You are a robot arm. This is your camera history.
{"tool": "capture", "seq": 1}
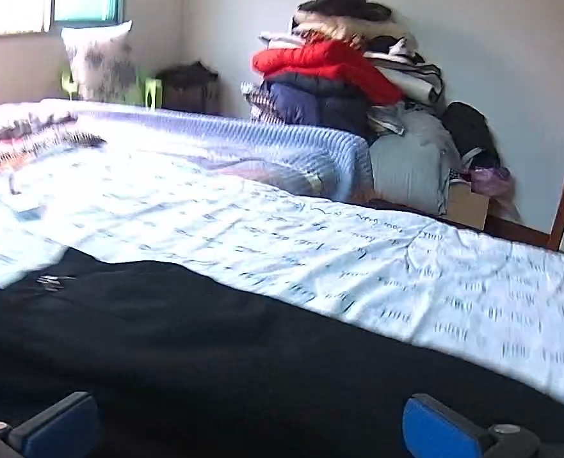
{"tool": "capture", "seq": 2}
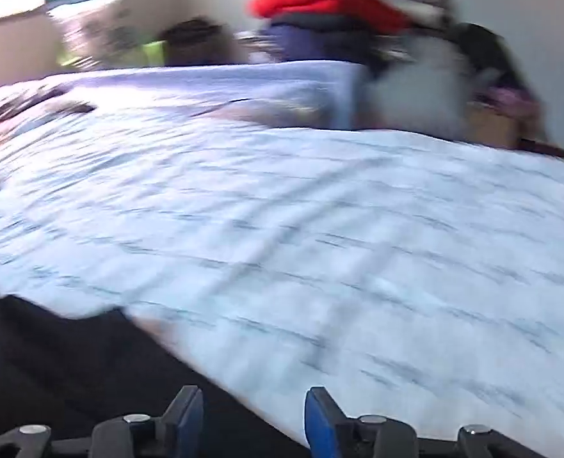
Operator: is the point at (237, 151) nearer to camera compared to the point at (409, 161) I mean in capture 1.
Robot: yes
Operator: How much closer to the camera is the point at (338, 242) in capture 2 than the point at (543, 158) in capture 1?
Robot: 1.9 metres
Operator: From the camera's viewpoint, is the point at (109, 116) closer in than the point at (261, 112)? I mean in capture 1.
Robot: yes
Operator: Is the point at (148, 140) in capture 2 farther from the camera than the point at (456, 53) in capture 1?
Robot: no
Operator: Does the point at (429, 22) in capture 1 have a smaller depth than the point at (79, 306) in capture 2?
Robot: no
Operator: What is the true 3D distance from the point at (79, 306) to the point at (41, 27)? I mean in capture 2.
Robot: around 2.7 metres
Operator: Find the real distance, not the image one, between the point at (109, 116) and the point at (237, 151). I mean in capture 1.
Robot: around 0.6 metres
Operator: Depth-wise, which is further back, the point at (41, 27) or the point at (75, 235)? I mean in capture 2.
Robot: the point at (41, 27)
